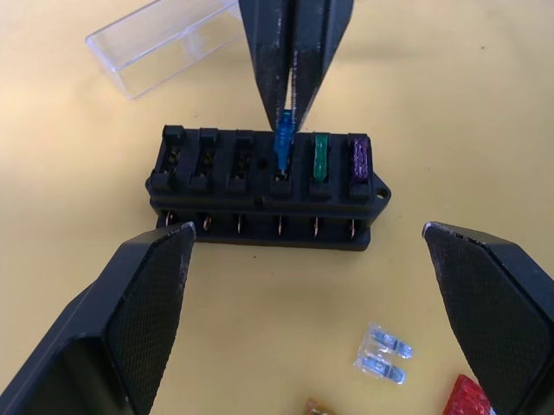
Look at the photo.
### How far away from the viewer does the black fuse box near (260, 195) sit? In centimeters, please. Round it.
~13 cm

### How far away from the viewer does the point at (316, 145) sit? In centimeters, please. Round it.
~14 cm

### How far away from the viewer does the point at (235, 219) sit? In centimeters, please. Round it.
~15 cm

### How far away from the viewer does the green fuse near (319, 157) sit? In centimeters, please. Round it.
~13 cm

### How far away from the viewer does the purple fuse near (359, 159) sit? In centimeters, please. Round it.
~13 cm

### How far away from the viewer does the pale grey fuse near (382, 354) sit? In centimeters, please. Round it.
~13 cm

